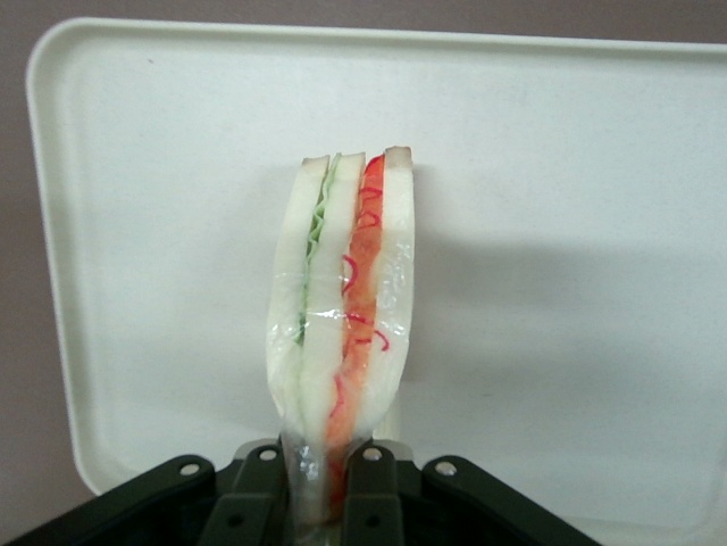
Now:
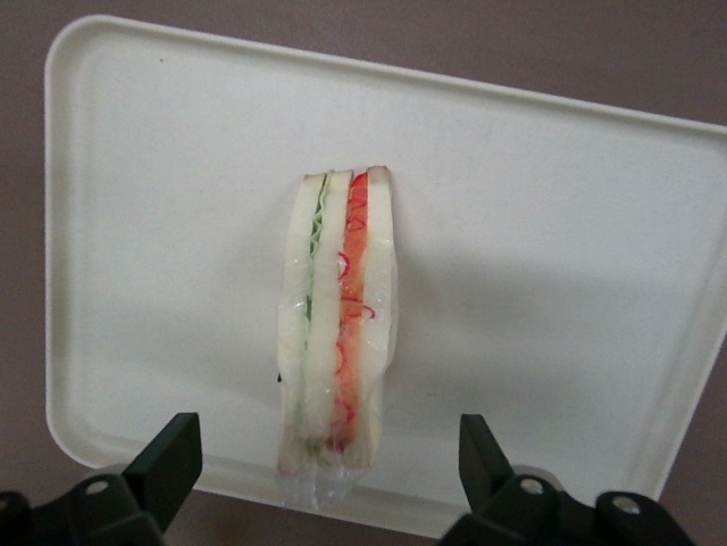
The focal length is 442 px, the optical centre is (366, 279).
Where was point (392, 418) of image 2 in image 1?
[446, 424]
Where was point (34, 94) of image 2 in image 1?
[20, 117]
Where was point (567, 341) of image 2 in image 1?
[636, 319]
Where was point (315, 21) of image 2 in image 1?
out of view
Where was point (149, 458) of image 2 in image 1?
on the gripper
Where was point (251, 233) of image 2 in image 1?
[270, 240]
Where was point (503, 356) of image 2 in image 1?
[565, 344]
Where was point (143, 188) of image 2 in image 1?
[148, 204]
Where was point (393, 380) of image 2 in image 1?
[443, 383]
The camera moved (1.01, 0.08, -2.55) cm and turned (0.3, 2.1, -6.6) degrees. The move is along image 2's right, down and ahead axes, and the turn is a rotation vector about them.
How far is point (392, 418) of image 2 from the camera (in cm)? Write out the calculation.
Same point in image 1: (446, 424)
Lens distortion: small
Without the rotation = (446, 424) rotated by (-0.3, -2.1, 6.6) degrees = (412, 433)
Disparity in x = 412 - 392 = 20 px
Pixels from centre = 412 - 366 = 46 px
Depth = (focal length × move right - pixels from centre × move ahead) / disparity = (442 × 1.01 - 46 × (-2.55)) / 20 = (446.42 - (-117.3)) / 20 = 563.72 / 20 = 28.2 cm
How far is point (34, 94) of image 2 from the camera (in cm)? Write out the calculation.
Same point in image 1: (20, 117)
Lens distortion: small
Without the rotation = (20, 117) rotated by (-0.3, -2.1, 6.6) degrees = (16, 74)
Disparity in y = 74 - 94 = -20 px
Pixels from centre = 74 - 279 = -205 px
Depth = (focal length × move down - pixels from centre × move ahead) / disparity = (442 × 0.08 - (-205) × (-2.55)) / (-20) = (35.36 - 522.75) / (-20) = -487.39 / (-20) = 24.4 cm
